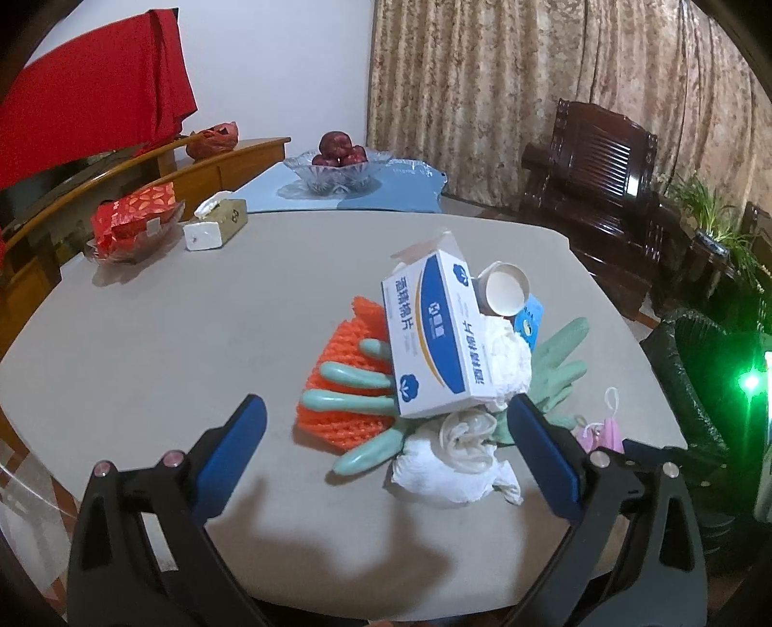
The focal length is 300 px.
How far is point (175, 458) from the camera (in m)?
0.062
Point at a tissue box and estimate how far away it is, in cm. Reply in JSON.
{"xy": [433, 312], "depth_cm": 18.8}
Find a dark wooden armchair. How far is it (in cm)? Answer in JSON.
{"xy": [588, 188], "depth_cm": 140.1}
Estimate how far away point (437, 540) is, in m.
0.162
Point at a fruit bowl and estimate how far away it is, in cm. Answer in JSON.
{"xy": [323, 179], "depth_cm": 61.9}
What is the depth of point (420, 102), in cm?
190.9
